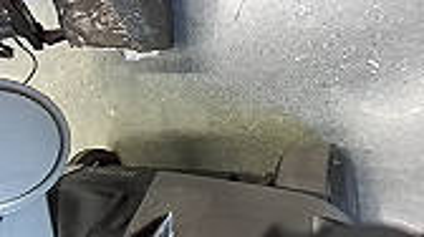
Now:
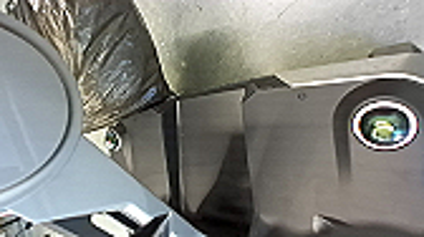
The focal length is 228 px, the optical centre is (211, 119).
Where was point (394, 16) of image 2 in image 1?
[323, 96]
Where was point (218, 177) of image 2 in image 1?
out of view
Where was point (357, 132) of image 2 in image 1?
out of view
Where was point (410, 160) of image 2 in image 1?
out of view
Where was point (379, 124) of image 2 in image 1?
out of view
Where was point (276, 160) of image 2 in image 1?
out of view
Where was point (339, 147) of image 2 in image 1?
out of view
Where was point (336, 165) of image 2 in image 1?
out of view
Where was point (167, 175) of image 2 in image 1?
out of view
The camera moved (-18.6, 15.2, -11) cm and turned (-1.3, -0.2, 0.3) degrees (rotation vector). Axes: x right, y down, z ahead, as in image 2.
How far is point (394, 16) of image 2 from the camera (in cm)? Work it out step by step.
Same point in image 1: (323, 96)
Lens distortion: small
Corrected for the turn = (323, 96) rotated by (1.3, 0.2, -0.3) degrees = (324, 90)
Disparity in y = 90 - 16 = 74 px
Pixels from centre = 90 - 119 = -29 px
Depth = (focal length · move down - pixels from centre · move ahead) / disparity = (228 · 15.2 - (-29) · (-11)) / 74 = (3465.6 - 319) / 74 = 3146.6 / 74 = 42.5 cm
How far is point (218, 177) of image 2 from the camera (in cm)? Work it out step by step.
Same point in image 1: out of view, so can't triangulate
Depth ≈ 43.3 cm
